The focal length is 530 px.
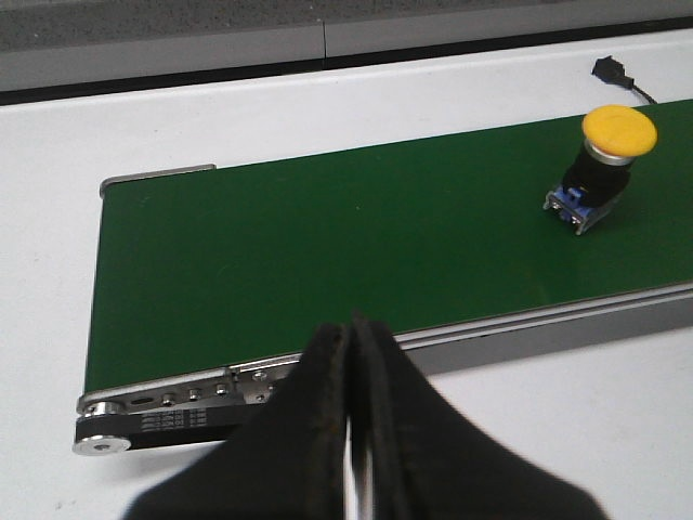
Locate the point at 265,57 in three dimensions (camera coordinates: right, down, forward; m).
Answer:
(-0.082, -0.178, 0.533)

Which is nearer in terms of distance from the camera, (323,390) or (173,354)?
(323,390)

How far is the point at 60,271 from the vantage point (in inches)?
15.97

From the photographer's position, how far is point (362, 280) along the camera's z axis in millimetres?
321

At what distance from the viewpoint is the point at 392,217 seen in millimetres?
349

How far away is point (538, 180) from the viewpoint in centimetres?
36.6

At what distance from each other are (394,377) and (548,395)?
296mm

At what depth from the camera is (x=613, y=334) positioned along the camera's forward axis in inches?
14.58

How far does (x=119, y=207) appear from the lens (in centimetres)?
35.5

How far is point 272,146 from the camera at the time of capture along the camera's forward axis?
19.02 inches

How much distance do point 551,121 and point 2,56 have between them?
0.477 metres

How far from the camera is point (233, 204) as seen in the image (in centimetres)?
35.6

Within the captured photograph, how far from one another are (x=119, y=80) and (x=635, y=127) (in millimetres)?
461

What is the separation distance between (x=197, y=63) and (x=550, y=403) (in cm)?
43.3

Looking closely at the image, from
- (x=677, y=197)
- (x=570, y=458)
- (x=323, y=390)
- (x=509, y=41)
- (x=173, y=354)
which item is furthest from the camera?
(x=509, y=41)

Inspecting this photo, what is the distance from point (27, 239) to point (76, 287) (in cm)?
6.6

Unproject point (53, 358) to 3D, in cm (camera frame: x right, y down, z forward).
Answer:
(-20.1, 8.3, 36.6)

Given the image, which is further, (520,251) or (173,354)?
(520,251)

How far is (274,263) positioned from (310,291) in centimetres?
3.1

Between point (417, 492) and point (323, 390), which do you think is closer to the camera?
point (417, 492)

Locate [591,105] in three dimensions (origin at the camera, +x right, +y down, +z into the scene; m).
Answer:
(0.234, -0.125, 0.514)

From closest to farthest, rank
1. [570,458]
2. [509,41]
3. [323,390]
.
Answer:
[323,390], [570,458], [509,41]

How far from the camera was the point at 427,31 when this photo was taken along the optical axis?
0.538 m
